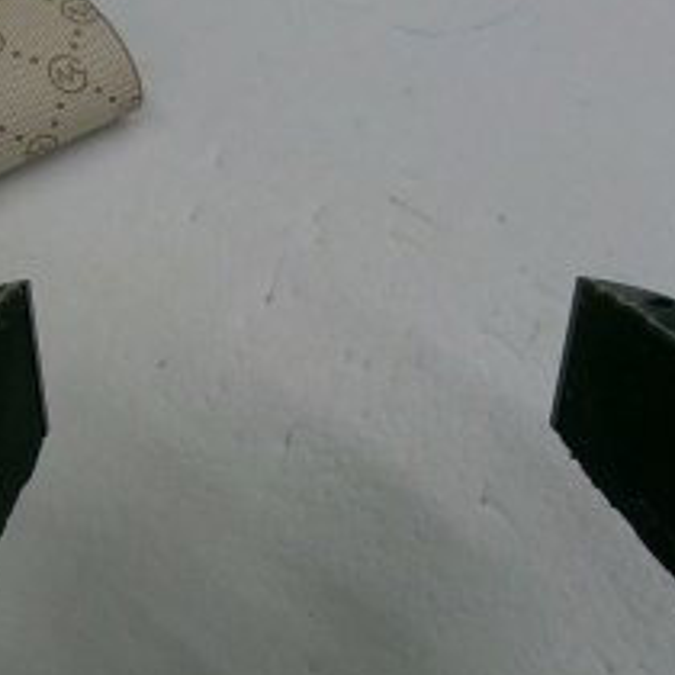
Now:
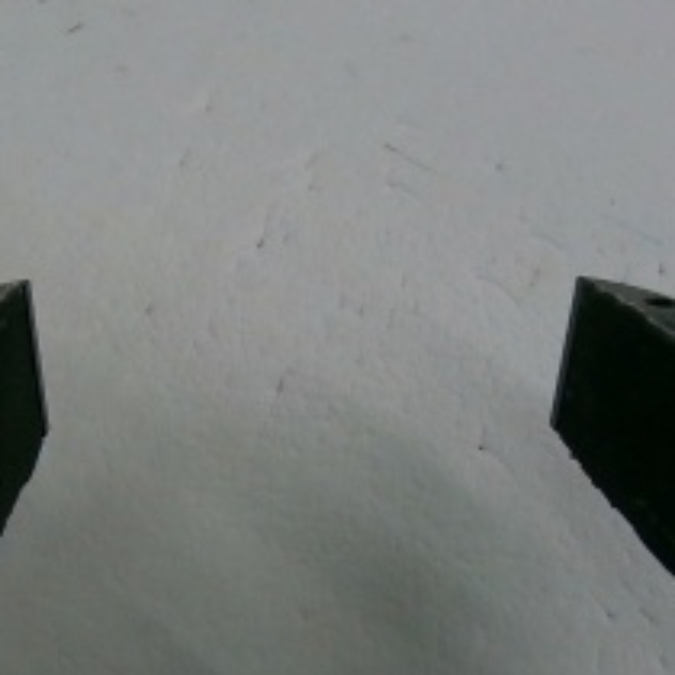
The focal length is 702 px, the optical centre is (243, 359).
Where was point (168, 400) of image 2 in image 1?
[180, 453]
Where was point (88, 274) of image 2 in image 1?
[103, 329]
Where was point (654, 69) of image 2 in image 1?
[651, 119]
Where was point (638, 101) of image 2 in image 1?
[636, 151]
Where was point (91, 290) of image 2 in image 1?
[106, 345]
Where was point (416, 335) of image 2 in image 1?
[419, 389]
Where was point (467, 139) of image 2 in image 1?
[470, 192]
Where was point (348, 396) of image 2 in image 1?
[354, 450]
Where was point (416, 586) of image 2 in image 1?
[419, 639]
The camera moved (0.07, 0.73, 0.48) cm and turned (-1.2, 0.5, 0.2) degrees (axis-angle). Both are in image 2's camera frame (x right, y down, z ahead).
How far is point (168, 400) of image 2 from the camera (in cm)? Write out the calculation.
Match in image 1: (180, 453)
Lens distortion: small
Without the rotation = (180, 453) rotated by (1.2, -0.5, -0.2) degrees = (174, 438)
Shift in y = 438 - 400 = 38 px
Pixels from centre = 438 - 359 = 79 px
Depth = (focal length * move down - pixels from centre * move ahead) / shift = (702 * 0.73 - 79 * 0.48) / 38 = (512.46 - 37.92) / 38 = 474.54 / 38 = 12.5 cm
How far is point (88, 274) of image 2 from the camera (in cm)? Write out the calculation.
Match in image 1: (103, 329)
Lens distortion: small
Without the rotation = (103, 329) rotated by (1.2, -0.5, -0.2) degrees = (96, 315)
Shift in y = 315 - 274 = 41 px
Pixels from centre = 315 - 359 = -44 px
Depth = (focal length * move down - pixels from centre * move ahead) / shift = (702 * 0.73 - (-44) * 0.48) / 41 = (512.46 - (-21.12)) / 41 = 533.58 / 41 = 13.0 cm
